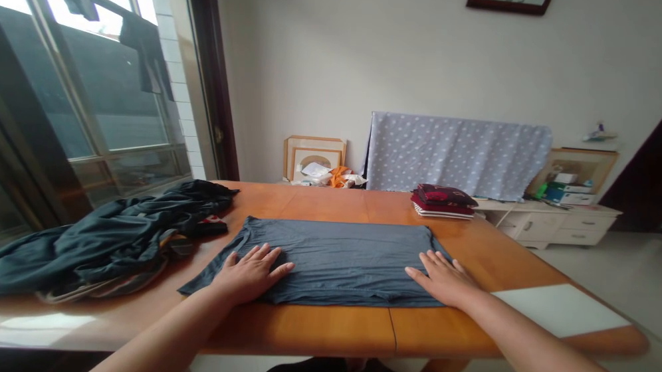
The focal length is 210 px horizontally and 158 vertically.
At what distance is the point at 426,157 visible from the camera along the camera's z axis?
1.48 metres

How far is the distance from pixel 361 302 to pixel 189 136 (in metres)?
1.67

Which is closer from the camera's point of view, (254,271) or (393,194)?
(254,271)

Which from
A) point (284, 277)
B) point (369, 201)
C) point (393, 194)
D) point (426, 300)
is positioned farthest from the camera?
point (393, 194)

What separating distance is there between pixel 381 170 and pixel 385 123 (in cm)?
43.3

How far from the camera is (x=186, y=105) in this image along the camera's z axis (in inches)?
55.14

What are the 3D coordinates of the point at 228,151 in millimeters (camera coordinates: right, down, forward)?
(-696, -315, 1550)

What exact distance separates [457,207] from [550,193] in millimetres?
1829

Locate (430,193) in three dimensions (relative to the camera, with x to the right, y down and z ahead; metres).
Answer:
(0.355, 0.035, 0.719)

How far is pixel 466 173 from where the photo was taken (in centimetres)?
152.9

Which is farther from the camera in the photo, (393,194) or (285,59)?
(285,59)

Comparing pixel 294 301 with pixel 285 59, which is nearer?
pixel 294 301

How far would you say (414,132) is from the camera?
1400 millimetres

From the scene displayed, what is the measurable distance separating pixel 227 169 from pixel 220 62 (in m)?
0.85

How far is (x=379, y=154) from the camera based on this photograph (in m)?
1.46

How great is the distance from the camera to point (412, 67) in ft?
4.07

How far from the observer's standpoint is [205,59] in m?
1.27

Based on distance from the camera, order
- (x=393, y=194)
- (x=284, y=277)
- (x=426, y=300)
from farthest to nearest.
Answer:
(x=393, y=194)
(x=284, y=277)
(x=426, y=300)

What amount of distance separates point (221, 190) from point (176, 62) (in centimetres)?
114.7

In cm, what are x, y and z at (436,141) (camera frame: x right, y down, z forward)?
(75.2, -42.2, 142.6)

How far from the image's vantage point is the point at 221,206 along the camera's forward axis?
2.380ft

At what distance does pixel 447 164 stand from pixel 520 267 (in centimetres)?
122.3

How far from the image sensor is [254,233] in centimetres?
59.9
